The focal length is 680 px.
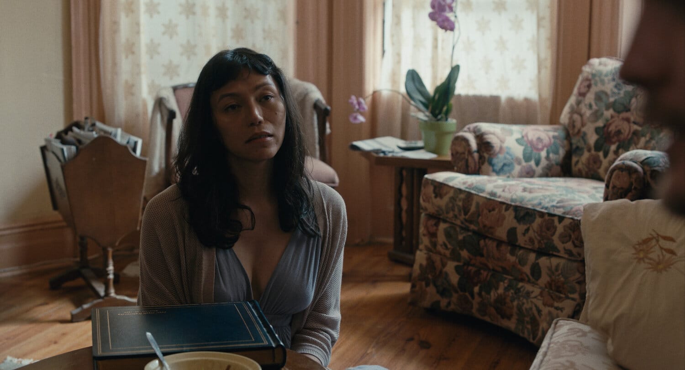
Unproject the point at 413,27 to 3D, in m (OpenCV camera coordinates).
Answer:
(0.39, -0.87, 3.70)

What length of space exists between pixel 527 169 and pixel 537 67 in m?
0.82

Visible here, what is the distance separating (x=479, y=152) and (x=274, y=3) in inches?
62.7

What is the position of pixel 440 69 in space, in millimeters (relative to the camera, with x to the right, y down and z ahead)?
(530, -628, 3654)

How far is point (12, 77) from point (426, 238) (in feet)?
6.81

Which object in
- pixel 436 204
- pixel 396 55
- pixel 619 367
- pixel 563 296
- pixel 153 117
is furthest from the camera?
pixel 396 55

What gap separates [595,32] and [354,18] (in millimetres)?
1259

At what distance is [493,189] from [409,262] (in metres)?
1.00

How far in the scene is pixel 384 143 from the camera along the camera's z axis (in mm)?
3350

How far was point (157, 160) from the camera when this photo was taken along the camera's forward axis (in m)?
3.18

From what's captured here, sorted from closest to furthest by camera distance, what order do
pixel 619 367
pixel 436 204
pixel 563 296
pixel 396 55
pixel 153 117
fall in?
pixel 619 367, pixel 563 296, pixel 436 204, pixel 153 117, pixel 396 55

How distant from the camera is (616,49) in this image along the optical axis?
3217 millimetres

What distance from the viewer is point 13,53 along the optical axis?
10.4ft

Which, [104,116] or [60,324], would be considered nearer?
[60,324]

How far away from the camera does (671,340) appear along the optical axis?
1102 mm

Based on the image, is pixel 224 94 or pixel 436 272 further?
pixel 436 272

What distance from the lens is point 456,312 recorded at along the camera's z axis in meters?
2.66

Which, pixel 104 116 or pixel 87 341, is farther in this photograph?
pixel 104 116

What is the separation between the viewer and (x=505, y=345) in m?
2.42

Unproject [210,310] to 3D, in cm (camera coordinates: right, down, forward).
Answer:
(-18, 17, 93)

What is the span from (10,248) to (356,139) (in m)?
1.85

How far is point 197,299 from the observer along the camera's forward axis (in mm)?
1194

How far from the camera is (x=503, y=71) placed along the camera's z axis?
3553 mm
